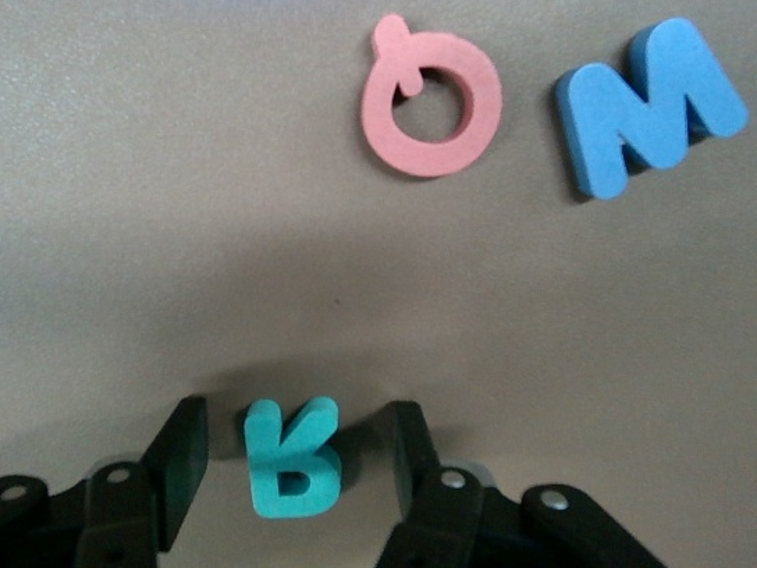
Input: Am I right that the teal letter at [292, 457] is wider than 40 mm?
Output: No
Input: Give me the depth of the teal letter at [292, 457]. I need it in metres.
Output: Roughly 0.144 m
